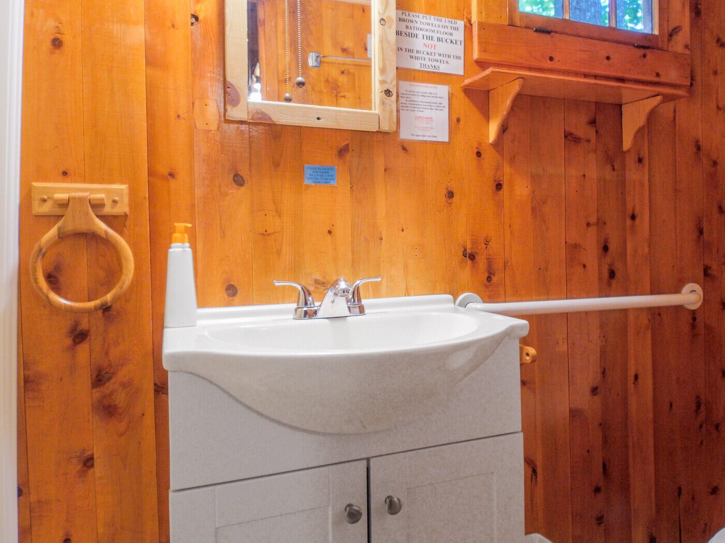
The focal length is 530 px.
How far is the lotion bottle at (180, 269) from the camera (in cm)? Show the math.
Edge pixels: (180, 223), (180, 327)
Actual span ≈ 19.9 cm
Apparent span = 327 - 223 = 104 px
Depth = focal length × actual span / apparent span = 530 × 19.9 / 104 = 101.4 cm
